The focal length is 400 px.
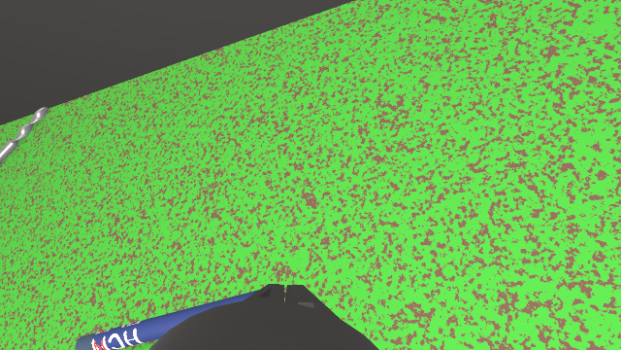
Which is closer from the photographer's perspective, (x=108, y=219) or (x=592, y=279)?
(x=592, y=279)

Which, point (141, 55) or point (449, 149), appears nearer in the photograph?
point (449, 149)

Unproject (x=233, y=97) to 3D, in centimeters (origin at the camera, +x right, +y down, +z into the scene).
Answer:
(-5.1, -5.1, 26.7)

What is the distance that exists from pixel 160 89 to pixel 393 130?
189 millimetres

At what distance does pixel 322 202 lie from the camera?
205 millimetres

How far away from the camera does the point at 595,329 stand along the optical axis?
0.456 ft

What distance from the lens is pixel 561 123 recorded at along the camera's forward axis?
0.17 metres

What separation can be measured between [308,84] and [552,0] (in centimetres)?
13.3

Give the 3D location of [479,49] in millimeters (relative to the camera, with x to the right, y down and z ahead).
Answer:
(86, -64, 205)

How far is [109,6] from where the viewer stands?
2.060 ft

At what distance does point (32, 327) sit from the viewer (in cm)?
25.2

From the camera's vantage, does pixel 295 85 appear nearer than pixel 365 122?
No

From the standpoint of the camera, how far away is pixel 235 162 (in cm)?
24.1

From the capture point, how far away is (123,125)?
0.30 meters

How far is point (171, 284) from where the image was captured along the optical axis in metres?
0.22

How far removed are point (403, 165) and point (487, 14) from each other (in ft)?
0.31

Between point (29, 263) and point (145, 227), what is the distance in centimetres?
10.2
